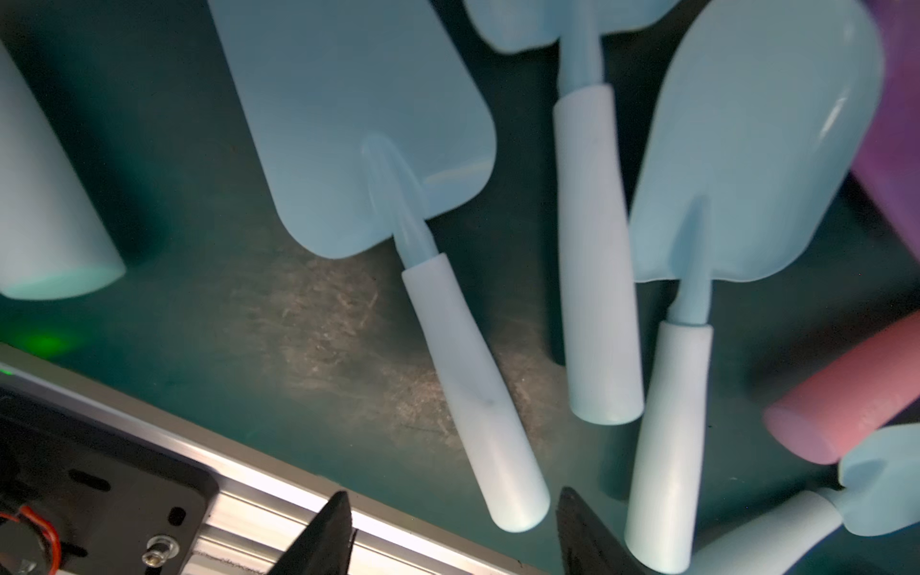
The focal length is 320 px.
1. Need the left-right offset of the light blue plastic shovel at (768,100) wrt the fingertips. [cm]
9.8 cm to the right or so.
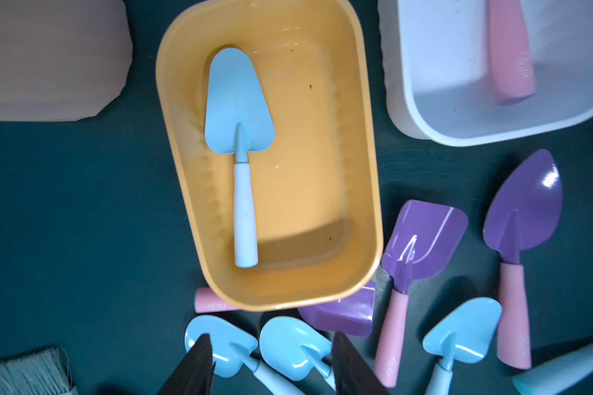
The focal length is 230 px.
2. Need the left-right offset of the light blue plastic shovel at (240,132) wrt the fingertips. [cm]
3.4 cm to the left or so.
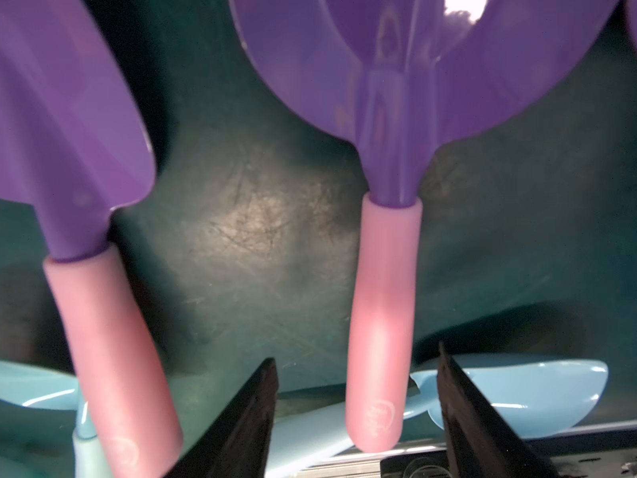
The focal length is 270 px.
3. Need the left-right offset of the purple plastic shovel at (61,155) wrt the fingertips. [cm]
8.1 cm to the left or so.
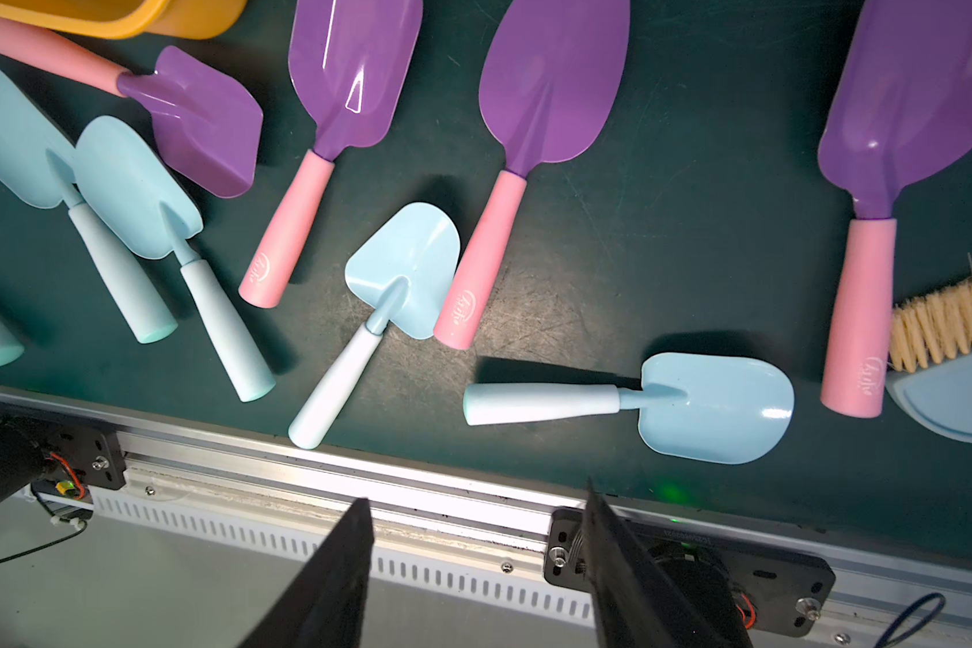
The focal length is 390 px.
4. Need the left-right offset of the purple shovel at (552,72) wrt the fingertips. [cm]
4.2 cm to the right or so.
